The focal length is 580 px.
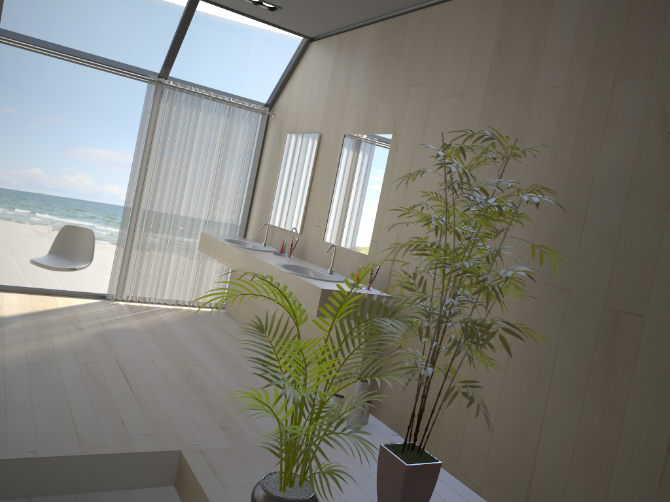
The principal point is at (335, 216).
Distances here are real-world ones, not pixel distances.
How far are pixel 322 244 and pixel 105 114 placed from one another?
11.8 meters

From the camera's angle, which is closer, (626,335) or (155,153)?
(626,335)

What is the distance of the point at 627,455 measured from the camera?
2310 mm

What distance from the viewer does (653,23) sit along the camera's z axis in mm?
2509

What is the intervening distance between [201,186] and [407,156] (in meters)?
2.52

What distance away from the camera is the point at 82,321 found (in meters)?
4.53

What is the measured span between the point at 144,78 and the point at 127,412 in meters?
3.18

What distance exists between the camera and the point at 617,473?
2.33 meters

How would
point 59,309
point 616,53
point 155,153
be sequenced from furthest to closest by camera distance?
point 155,153
point 59,309
point 616,53

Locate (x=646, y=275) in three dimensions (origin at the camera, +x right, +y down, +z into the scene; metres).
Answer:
(1.27, 0.24, 2.36)

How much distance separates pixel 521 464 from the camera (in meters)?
2.72

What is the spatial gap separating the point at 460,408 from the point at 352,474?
68cm

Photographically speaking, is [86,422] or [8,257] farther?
[8,257]

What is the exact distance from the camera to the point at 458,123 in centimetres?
348

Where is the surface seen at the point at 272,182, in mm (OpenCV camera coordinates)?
(-607, -327, 5626)

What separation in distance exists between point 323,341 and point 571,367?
1.93m

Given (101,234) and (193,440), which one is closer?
(193,440)

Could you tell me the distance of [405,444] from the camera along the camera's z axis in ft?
8.34

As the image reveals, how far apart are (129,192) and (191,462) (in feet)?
10.5

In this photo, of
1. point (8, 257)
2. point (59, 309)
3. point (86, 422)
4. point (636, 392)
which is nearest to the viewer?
point (636, 392)

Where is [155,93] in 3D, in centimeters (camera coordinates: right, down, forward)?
(-165, -113, 531)

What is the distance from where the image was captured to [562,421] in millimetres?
2575

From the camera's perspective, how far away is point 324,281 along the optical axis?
150 inches
